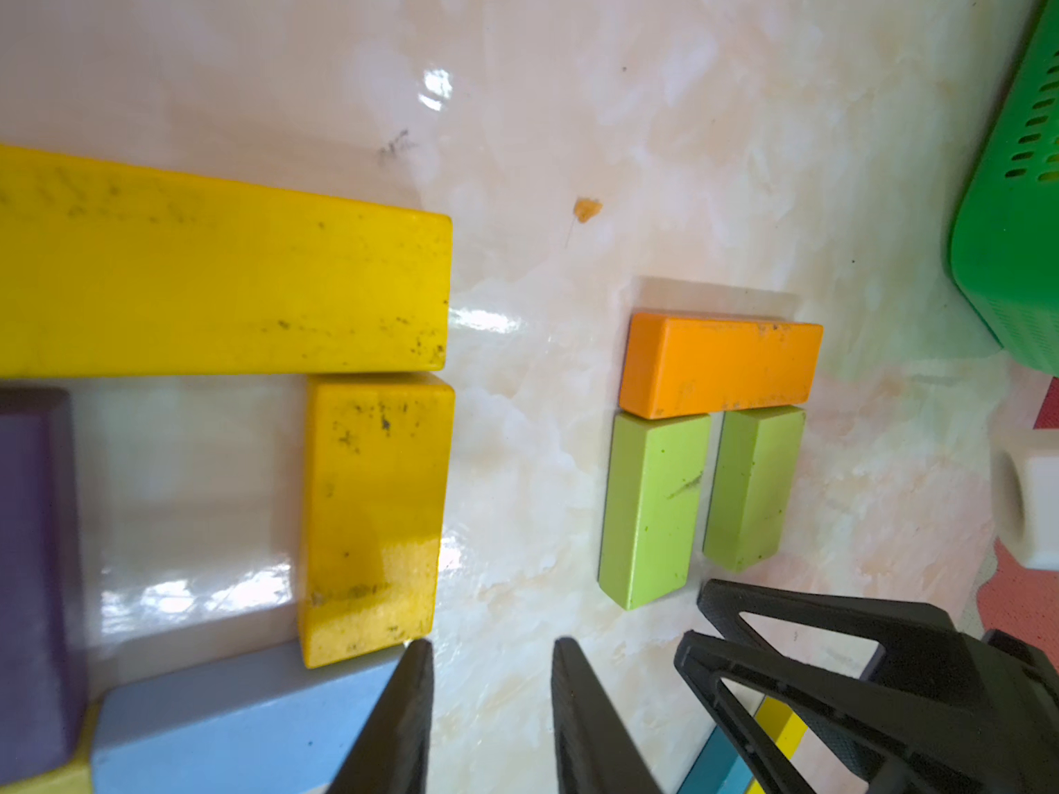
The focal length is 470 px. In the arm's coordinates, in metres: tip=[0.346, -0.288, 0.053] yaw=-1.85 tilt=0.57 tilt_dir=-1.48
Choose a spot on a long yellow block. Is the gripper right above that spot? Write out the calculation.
Long yellow block: at (142, 277)
Going straight down, the gripper lands at: (449, 593)
Error right in the picture ~ -0.049 m
Error up in the picture ~ 0.071 m
Picture right, in the arm's axes = (cos(yaw), sin(yaw)) = (cos(-1.85), sin(-1.85)) = (-0.276, -0.961)
Picture up, in the arm's axes = (-sin(yaw), cos(yaw)) = (0.961, -0.276)
Move = error right * picture right + error up * picture up = -0.049 * (-0.276, -0.961) + 0.071 * (0.961, -0.276) = (0.082, 0.027) m
Target = tip + move = (0.346, -0.288) + (0.082, 0.027) = (0.428, -0.261) m
Length of the move = sqrt(0.082**2 + 0.027**2) = 0.086 m
Lined up (within 0.02 m)? 0.086 >= 0.02, so no
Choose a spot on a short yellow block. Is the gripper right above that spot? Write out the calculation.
Short yellow block: at (373, 522)
Going straight down, the gripper lands at: (449, 593)
Error right in the picture ~ -0.017 m
Error up in the picture ~ 0.023 m
Picture right, in the arm's axes = (cos(yaw), sin(yaw)) = (cos(-1.85), sin(-1.85)) = (-0.276, -0.961)
Picture up, in the arm's axes = (-sin(yaw), cos(yaw)) = (0.961, -0.276)
Move = error right * picture right + error up * picture up = -0.017 * (-0.276, -0.961) + 0.023 * (0.961, -0.276) = (0.027, 0.010) m
Target = tip + move = (0.346, -0.288) + (0.027, 0.010) = (0.373, -0.278) m
Length of the move = sqrt(0.027**2 + 0.010**2) = 0.029 m
Lined up (within 0.02 m)? 0.029 >= 0.02, so no
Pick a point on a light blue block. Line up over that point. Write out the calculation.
Light blue block: at (227, 730)
Going straight down, the gripper lands at: (449, 593)
Error right in the picture ~ -0.050 m
Error up in the picture ~ -0.012 m
Picture right, in the arm's axes = (cos(yaw), sin(yaw)) = (cos(-1.85), sin(-1.85)) = (-0.276, -0.961)
Picture up, in the arm's axes = (-sin(yaw), cos(yaw)) = (0.961, -0.276)
Move = error right * picture right + error up * picture up = -0.050 * (-0.276, -0.961) + (-0.012) * (0.961, -0.276) = (0.002, 0.051) m
Target = tip + move = (0.346, -0.288) + (0.002, 0.051) = (0.348, -0.237) m
Length of the move = sqrt(0.002**2 + 0.051**2) = 0.051 m
Lined up before the move (within 0.02 m)? 0.051 >= 0.02, so no
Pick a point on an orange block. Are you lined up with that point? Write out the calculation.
Orange block: at (718, 363)
Going straight down, the gripper lands at: (449, 593)
Error right in the picture ~ 0.092 m
Error up in the picture ~ 0.044 m
Picture right, in the arm's axes = (cos(yaw), sin(yaw)) = (cos(-1.85), sin(-1.85)) = (-0.276, -0.961)
Picture up, in the arm's axes = (-sin(yaw), cos(yaw)) = (0.961, -0.276)
Move = error right * picture right + error up * picture up = 0.092 * (-0.276, -0.961) + 0.044 * (0.961, -0.276) = (0.017, -0.101) m
Target = tip + move = (0.346, -0.288) + (0.017, -0.101) = (0.363, -0.389) m
Length of the move = sqrt(0.017**2 + (-0.101)**2) = 0.102 m
Lined up (within 0.02 m)? 0.102 >= 0.02, so no
